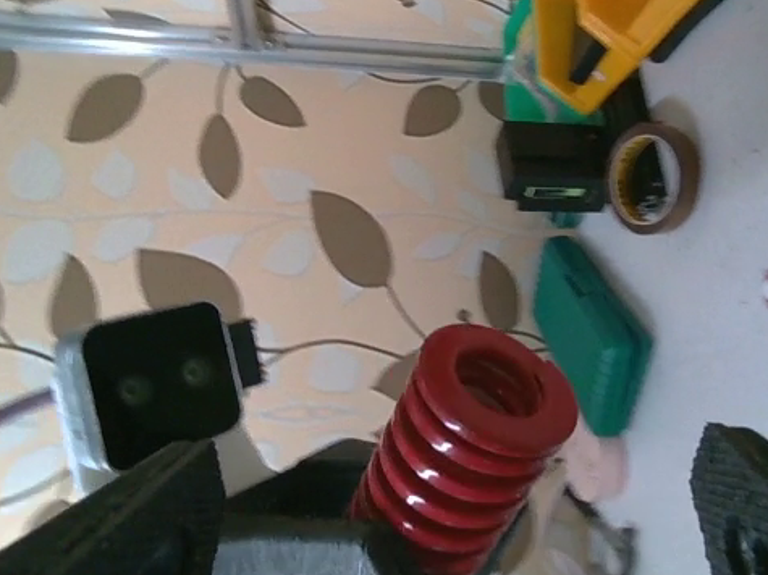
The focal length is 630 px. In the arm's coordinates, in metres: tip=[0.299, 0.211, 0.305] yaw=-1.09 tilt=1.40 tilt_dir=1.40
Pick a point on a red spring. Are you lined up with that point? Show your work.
Red spring: pixel (485, 411)
Spot straight below the gripper: (509, 461)
Error right in the image ≈ -0.007 m
Error up in the image ≈ 0.007 m
Image right, in the arm's axes = (cos(yaw), sin(yaw)) = (cos(-1.09), sin(-1.09)) = (0.462, -0.887)
Image up, in the arm's axes = (-sin(yaw), cos(yaw)) = (0.887, 0.462)
Move = error right * image right + error up * image up = -0.007 * (0.462, -0.887) + 0.007 * (0.887, 0.462) = (0.003, 0.009) m
Goal = tip + move = (0.299, 0.211) + (0.003, 0.009) = (0.302, 0.220) m
Distance to move = sqrt(0.003^2 + 0.009^2) = 0.009 m
Lined up (within 0.02 m)? 0.009 < 0.02, so yes
